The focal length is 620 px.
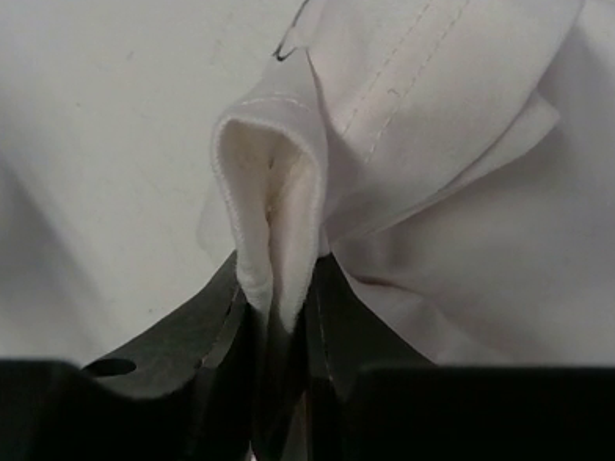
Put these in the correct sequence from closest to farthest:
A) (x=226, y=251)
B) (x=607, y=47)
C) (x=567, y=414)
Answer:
(x=567, y=414)
(x=607, y=47)
(x=226, y=251)

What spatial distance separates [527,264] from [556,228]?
1.7 cm

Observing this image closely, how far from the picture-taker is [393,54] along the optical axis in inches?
5.42

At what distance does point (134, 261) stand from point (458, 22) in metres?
0.273

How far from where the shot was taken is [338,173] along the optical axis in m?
0.141

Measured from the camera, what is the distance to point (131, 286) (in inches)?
14.38

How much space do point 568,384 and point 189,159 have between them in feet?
1.046

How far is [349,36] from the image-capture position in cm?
14.3

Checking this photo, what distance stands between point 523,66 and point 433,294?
0.117 metres

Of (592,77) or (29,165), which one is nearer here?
(592,77)

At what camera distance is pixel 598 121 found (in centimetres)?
22.2

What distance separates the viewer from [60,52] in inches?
15.40

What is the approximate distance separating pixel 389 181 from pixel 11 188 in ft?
1.172

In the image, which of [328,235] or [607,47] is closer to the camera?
[328,235]

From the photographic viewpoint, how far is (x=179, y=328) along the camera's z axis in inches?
3.61

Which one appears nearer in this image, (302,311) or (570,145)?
(302,311)

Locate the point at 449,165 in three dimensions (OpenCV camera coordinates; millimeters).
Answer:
(33, -15, 142)

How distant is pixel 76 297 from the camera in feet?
1.280

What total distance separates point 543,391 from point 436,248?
0.200 meters

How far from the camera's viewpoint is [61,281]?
397 mm

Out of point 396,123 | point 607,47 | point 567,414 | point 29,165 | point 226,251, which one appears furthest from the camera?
point 29,165

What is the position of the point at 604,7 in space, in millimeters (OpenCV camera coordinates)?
(110, -83, 220)

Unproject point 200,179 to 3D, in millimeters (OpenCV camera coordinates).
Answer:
(-58, -28, 334)
